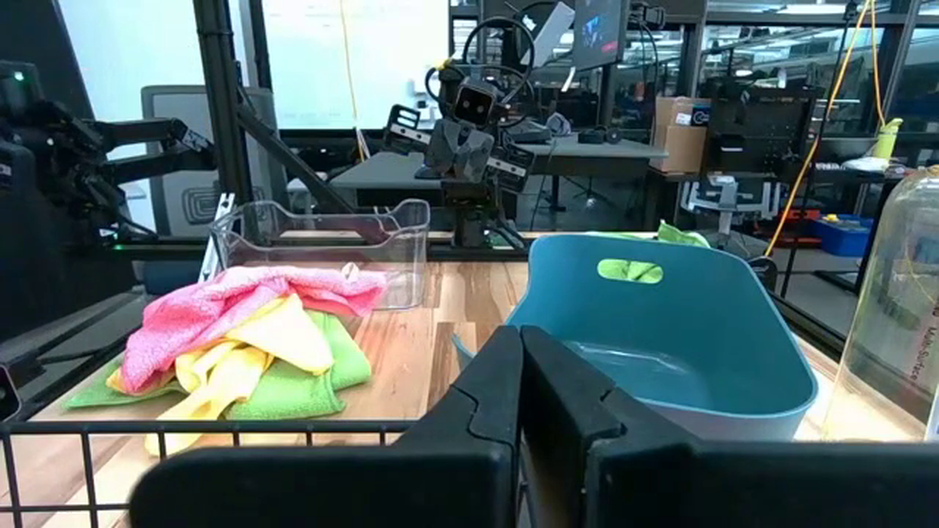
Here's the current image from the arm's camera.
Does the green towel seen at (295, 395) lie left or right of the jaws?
Left, that's it.
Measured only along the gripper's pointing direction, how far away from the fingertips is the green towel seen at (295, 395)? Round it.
Roughly 9 inches ahead of the tips.
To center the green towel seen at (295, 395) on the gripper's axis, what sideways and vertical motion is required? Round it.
You'd move 6 inches left and 7 inches down.
